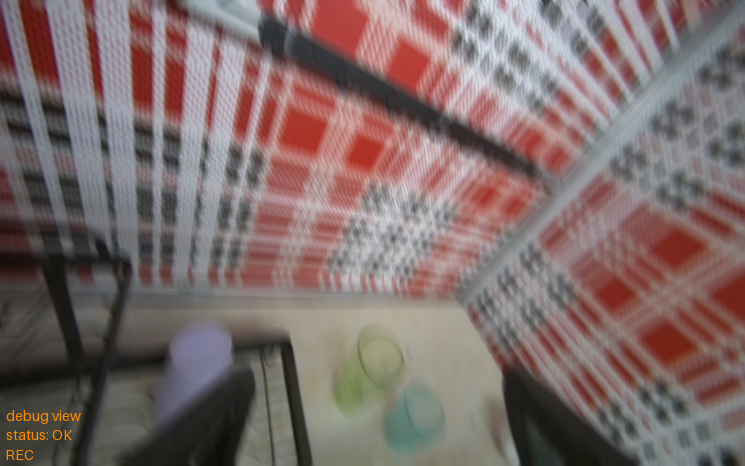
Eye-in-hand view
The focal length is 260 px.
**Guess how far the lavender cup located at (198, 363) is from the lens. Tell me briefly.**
About 29.1 centimetres from the camera.

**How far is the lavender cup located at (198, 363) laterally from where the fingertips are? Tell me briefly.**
Just about 19.9 centimetres to the left.

